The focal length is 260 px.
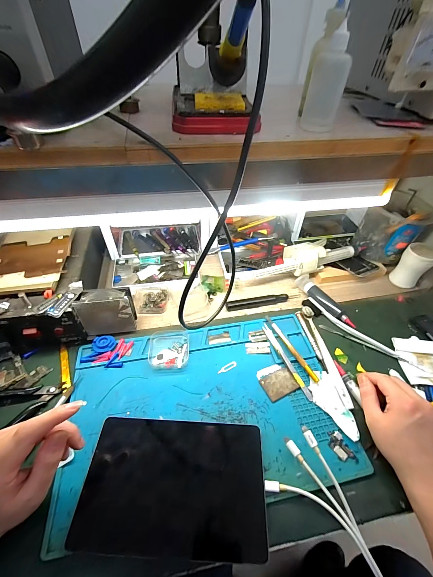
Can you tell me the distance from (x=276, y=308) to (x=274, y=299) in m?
0.019

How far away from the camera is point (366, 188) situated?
0.329 meters

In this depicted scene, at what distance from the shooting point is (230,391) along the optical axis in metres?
0.377

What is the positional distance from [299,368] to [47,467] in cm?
33.3

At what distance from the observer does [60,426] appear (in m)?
0.248

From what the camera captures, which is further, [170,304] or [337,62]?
[170,304]

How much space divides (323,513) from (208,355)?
23.3 cm

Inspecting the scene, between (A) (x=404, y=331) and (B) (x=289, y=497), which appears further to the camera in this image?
(A) (x=404, y=331)

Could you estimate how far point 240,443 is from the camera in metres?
0.324

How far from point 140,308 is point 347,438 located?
1.256 ft

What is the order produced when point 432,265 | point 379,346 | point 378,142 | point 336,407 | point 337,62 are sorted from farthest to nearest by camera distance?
point 432,265, point 379,346, point 336,407, point 378,142, point 337,62

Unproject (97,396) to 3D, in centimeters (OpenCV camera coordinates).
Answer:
(-16.9, 15.4, 36.6)

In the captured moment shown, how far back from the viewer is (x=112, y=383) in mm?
380

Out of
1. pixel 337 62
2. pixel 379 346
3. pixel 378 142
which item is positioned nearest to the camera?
pixel 337 62

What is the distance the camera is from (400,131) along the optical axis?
29.2 centimetres

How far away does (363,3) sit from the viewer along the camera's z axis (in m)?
0.389

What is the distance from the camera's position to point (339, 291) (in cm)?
53.5

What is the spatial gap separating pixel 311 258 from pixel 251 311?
0.161 metres

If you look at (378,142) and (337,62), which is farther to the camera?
(378,142)

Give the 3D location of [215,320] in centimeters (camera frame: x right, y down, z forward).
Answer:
(-0.2, 5.8, 46.0)

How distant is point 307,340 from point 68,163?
0.409 meters

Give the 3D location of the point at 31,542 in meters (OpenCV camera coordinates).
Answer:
(-0.187, 0.257, 0.259)

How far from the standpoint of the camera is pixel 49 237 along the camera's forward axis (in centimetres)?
43.7
